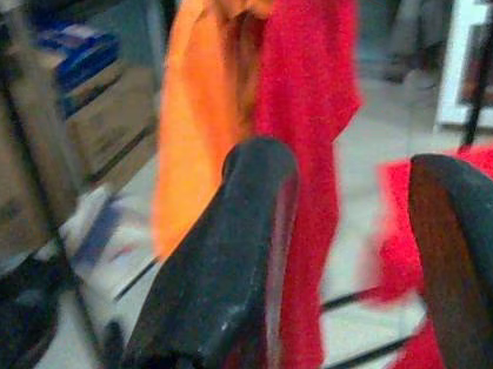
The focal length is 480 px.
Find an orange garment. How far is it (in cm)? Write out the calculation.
Location: (225, 7)
Edges: (163, 85), (255, 99)
Size in the image = √((255 - 163)² + (99 - 85)²) = 93 px
Physical size ≈ 9.8 cm
Depth = focal length · physical size / size in the image = 480 · 9.8 / 93 = 50.6 cm
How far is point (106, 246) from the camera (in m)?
1.11
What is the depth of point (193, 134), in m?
0.44
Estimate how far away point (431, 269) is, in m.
0.09
